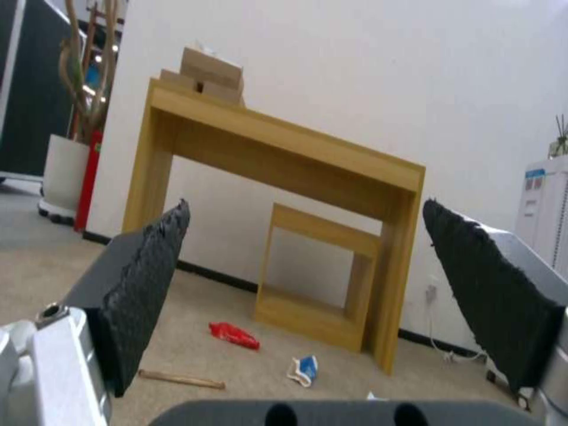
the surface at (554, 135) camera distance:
80.3 in.
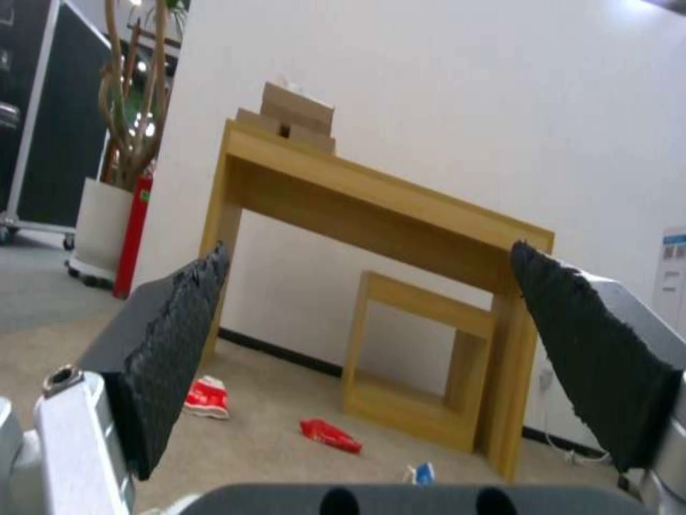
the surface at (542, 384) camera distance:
78.8 in.
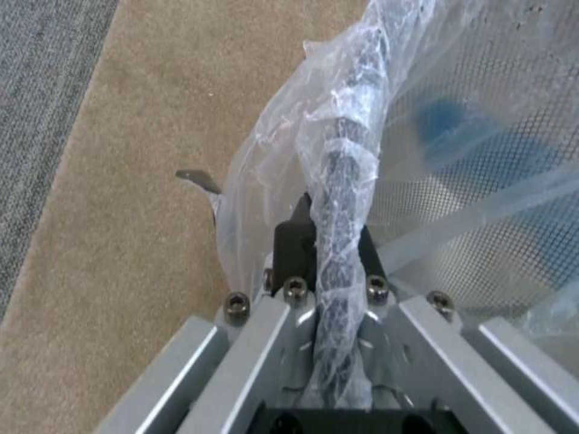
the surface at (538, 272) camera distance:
8.3 in.
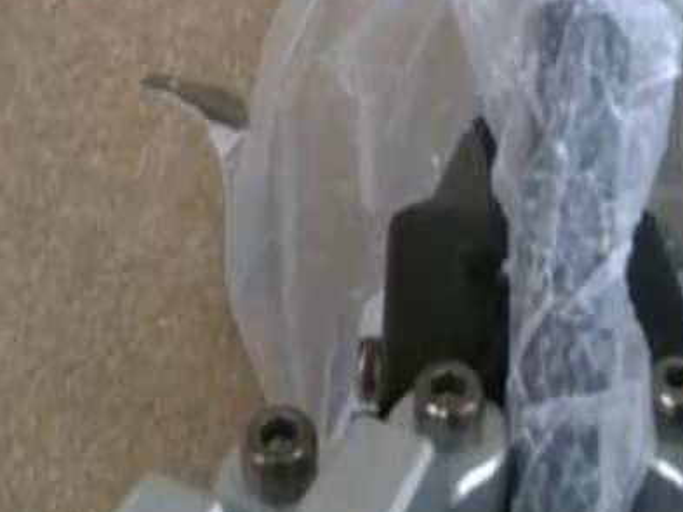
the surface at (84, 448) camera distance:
15.0 in.
